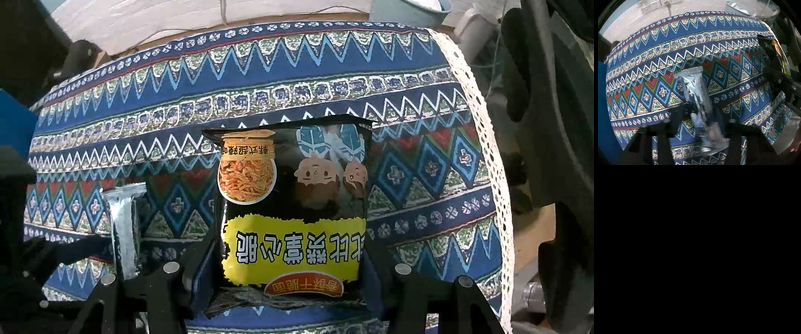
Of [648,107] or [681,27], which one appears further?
[681,27]

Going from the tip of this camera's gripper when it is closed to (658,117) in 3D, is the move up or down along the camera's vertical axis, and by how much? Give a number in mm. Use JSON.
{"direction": "down", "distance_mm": 18}

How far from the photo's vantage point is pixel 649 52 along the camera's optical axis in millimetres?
122

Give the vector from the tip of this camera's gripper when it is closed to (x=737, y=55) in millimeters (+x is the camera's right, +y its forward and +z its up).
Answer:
(75, 0, 94)

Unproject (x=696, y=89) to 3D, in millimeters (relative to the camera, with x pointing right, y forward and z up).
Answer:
(-3, 94, -4)

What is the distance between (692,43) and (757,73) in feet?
0.468

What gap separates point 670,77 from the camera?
0.390 feet

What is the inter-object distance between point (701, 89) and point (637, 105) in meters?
0.123

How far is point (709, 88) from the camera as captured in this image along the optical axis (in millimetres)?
122

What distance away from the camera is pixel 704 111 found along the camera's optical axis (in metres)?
0.091

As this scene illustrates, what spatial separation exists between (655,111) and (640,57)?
0.114 meters

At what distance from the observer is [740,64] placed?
0.422ft

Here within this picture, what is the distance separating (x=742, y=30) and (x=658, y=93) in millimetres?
238

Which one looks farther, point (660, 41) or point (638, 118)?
point (660, 41)

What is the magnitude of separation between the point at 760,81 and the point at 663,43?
8.39 inches

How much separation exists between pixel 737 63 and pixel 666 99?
140 mm

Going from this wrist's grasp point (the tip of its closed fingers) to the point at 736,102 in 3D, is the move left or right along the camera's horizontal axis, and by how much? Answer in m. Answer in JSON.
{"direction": "right", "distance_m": 0.063}

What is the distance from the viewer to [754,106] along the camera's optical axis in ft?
0.385

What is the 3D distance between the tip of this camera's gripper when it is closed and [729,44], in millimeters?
131

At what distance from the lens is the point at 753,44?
0.137 meters

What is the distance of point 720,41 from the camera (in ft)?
0.432

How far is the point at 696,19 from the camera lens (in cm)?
13.6

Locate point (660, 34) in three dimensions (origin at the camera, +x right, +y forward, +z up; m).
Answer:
(-0.085, 0.127, 0.111)

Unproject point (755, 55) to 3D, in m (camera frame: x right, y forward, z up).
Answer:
(0.130, 0.134, 0.068)
